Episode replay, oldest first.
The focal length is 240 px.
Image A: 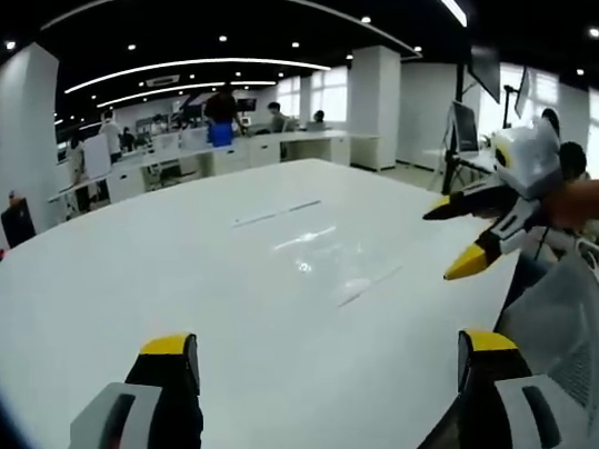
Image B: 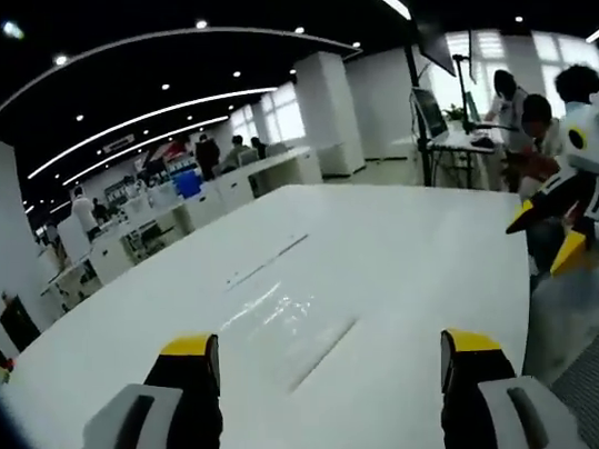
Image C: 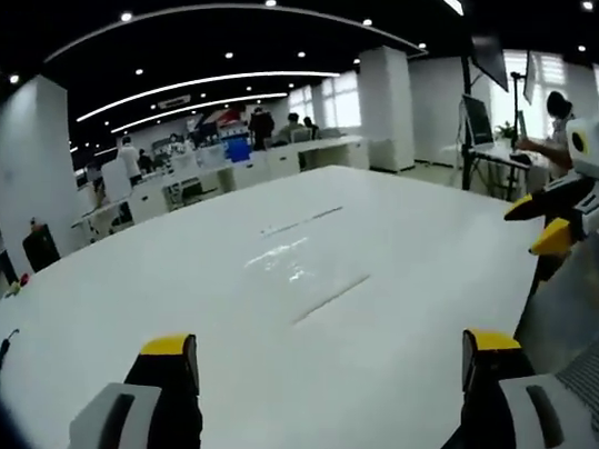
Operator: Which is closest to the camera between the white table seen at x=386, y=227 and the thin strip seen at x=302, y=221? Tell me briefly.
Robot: Pretty sure it's the white table.
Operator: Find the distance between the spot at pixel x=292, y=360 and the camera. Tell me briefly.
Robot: Estimated at 26.7 cm.
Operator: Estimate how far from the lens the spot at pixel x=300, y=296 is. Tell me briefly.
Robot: Maybe 38.4 cm.
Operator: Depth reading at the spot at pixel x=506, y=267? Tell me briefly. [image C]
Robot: Its depth is about 31.9 cm.
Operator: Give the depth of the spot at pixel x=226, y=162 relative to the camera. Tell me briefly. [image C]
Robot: Roughly 256.5 cm.
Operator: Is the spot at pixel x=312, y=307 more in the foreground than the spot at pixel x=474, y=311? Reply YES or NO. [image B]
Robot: NO.
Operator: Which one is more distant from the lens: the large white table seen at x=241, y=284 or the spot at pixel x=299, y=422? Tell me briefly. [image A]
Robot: Looks like the large white table seen at x=241, y=284.
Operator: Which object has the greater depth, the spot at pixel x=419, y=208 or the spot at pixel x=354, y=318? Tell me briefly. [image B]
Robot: The spot at pixel x=419, y=208 is deeper.
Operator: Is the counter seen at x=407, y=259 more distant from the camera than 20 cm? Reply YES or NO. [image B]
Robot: YES.
